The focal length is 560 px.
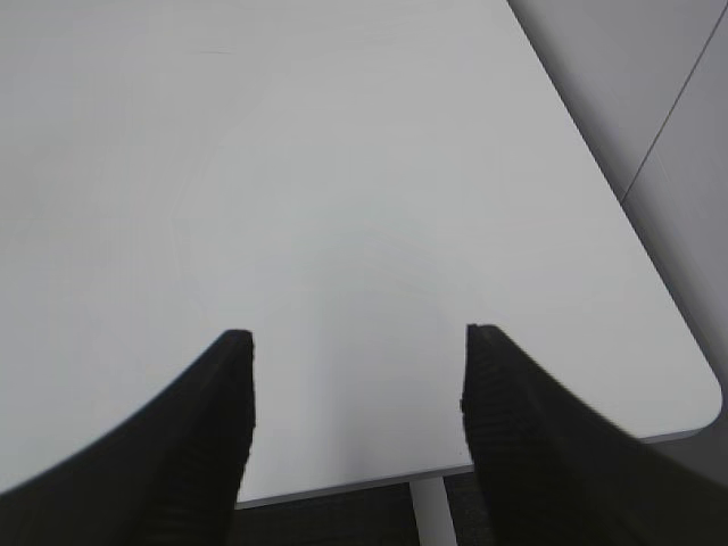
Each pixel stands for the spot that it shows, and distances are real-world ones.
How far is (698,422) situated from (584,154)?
0.237 metres

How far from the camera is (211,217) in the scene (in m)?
0.448

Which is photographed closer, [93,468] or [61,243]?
[93,468]

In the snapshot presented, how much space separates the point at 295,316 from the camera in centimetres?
39.6

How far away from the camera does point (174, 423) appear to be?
0.082 metres

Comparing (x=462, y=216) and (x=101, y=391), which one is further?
(x=462, y=216)

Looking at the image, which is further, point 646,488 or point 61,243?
point 61,243

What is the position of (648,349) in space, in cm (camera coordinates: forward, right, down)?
(38.2, 19.2, 6.6)

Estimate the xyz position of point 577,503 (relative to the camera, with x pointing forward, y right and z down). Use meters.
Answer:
(0.065, 0.024, 0.029)

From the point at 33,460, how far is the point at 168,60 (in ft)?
1.277

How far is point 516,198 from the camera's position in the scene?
0.459 m

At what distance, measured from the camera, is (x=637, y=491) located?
0.064 m

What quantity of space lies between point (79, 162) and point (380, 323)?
0.301m

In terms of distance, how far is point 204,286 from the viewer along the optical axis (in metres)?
0.410

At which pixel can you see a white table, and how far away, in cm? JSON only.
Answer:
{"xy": [342, 171], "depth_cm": 47.7}

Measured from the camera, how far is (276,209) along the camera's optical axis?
0.452 metres

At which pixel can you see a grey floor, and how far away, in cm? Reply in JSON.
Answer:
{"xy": [671, 137], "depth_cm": 41.5}

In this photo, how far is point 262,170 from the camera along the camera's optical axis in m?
0.478

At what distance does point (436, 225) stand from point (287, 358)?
0.158 metres
